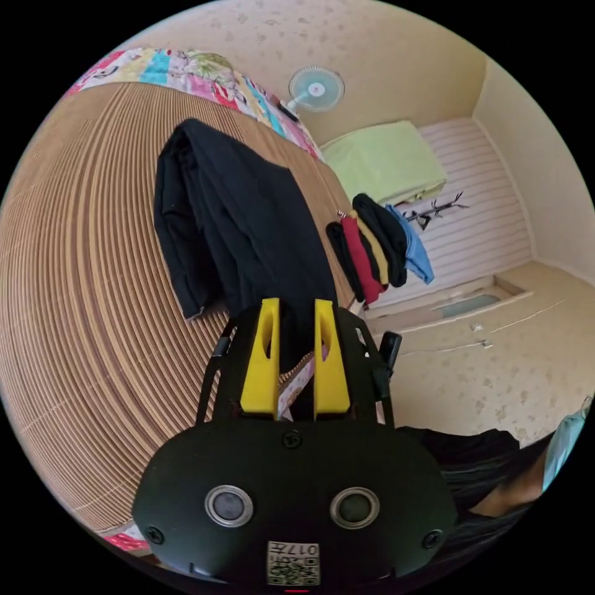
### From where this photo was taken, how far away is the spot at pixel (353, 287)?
About 69.0 cm

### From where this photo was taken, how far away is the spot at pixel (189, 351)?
About 22.3 cm

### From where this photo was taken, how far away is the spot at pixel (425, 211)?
About 159.1 cm

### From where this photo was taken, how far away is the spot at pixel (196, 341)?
About 23.6 cm

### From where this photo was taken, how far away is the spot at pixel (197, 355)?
About 23.1 cm

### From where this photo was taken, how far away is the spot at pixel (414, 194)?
About 147.1 cm

